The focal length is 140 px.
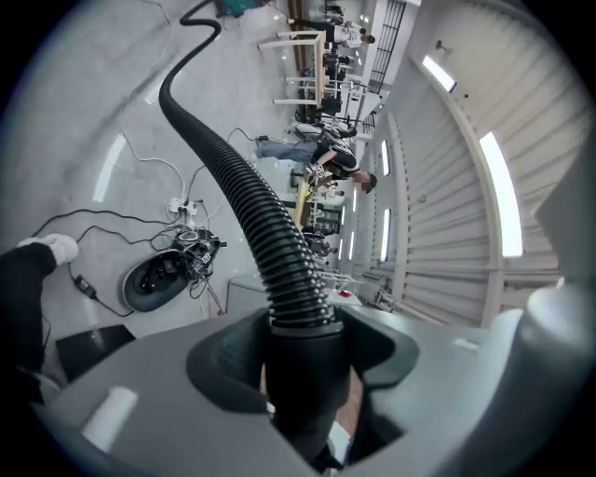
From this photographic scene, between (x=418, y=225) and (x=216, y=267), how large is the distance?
10.796 feet

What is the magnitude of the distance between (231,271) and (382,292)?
119.87 inches

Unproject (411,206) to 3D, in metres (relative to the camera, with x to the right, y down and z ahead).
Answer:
(2.352, -0.688, 2.531)

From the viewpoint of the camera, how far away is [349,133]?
268.1 centimetres

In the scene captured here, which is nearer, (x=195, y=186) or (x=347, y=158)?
(x=195, y=186)

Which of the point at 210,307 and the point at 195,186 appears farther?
the point at 210,307

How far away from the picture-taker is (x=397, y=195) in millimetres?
2794

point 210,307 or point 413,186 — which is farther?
point 413,186

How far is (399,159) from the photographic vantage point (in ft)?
9.201

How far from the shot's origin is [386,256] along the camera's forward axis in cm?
282.8

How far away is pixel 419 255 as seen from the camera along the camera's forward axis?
2.146m

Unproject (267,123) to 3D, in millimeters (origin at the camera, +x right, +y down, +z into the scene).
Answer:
(-488, -1695, 1709)

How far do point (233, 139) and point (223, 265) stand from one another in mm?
1276

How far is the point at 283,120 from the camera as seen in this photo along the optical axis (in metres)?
2.273

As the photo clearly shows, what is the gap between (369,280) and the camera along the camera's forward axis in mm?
3656

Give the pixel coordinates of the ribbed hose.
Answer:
(250, 196)

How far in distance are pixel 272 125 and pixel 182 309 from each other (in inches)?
103.04

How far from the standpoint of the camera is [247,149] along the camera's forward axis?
141.1 centimetres
